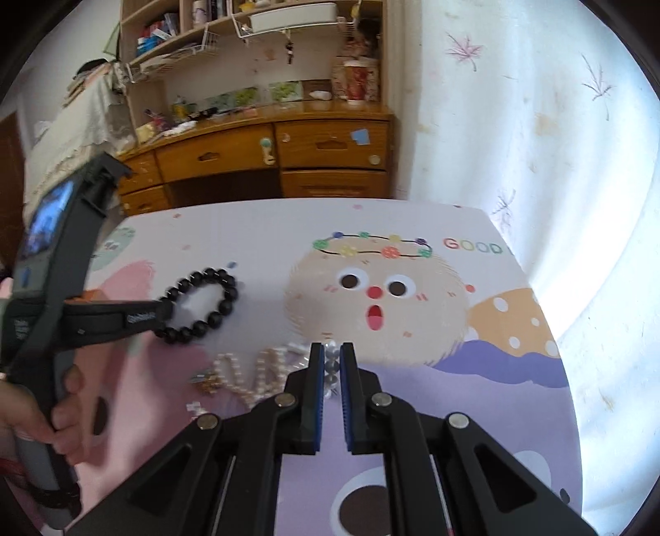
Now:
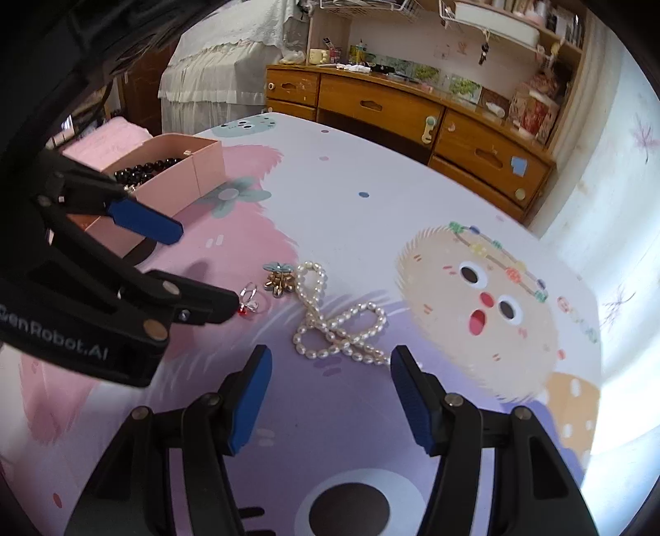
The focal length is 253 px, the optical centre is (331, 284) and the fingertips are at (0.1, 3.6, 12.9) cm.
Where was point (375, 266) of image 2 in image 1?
[268, 326]
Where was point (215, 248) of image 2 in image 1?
[150, 386]
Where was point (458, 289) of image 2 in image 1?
[345, 300]
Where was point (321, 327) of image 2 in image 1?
[258, 400]
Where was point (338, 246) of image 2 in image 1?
[234, 327]
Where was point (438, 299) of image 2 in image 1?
[331, 320]
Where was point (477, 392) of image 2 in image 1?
[408, 369]
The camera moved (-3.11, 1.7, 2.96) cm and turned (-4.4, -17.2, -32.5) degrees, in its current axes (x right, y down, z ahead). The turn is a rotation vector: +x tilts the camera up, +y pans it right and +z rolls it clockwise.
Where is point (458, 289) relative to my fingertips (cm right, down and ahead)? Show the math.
Match in image 1: (345, 300)
Lens distortion: too large to triangulate
Estimated depth ~ 18.2 cm
Right of the camera ~ 10.1 cm
Down from the camera ~ 0.4 cm
Offset = (right, down, depth) - fingertips = (10.1, 0.4, 18.2) - (0.1, 3.6, 12.9) = (10.0, -3.2, 5.3) cm
If I closed now, would that point be between the fingertips? no
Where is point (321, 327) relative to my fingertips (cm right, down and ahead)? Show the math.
Match in image 1: (258, 400)
Lens distortion: too large to triangulate
Estimated depth ~ 15.0 cm
Right of the camera = (x - centre x) * depth / focal length = (321 - 331) * 15.0 / 253 = -0.6 cm
Down from the camera = (y - centre y) * depth / focal length = (327 - 284) * 15.0 / 253 = 2.5 cm
Offset = (right, down, depth) - fingertips = (-0.6, 2.5, 15.0) - (0.1, 3.6, 12.9) = (-0.7, -1.1, 2.1) cm
If I closed now, would that point be between the fingertips? no
